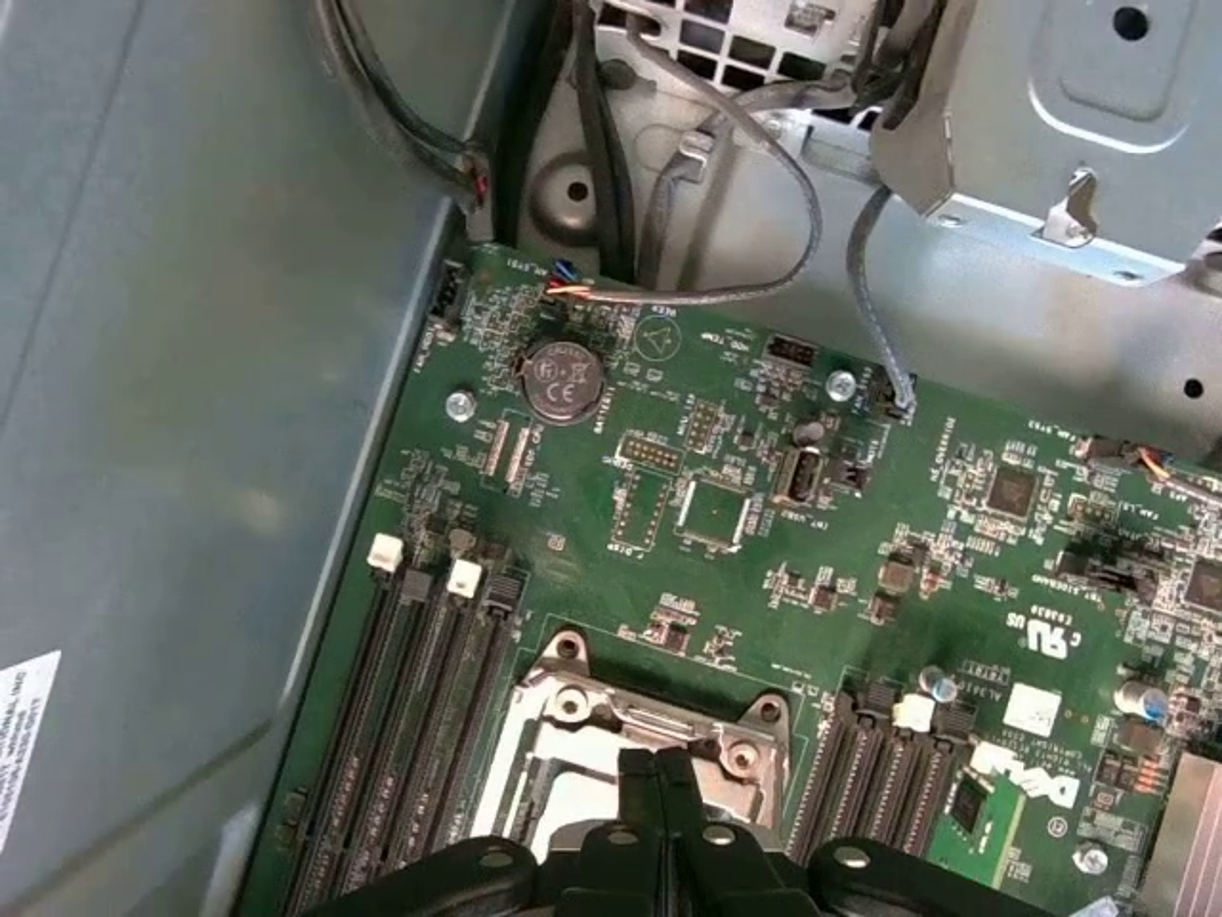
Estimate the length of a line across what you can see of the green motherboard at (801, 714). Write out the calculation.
Real size ≈ 22.7 cm
Endpoints: (345, 571), (1155, 825)
Apparent size = sqrt((1155 - 345)^2 + (825 - 571)^2) = 849 px
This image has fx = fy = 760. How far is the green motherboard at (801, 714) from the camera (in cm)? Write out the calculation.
Distance = focal length * real size / apparent size = 760 * 22.7 / 849 = 20.3 cm
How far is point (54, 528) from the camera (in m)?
0.092
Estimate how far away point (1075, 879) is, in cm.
20.0
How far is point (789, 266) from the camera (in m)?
0.218
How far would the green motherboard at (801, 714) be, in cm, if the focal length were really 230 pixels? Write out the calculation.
Distance = focal length * real size / apparent size = 230 * 22.7 / 849 = 6.1 cm
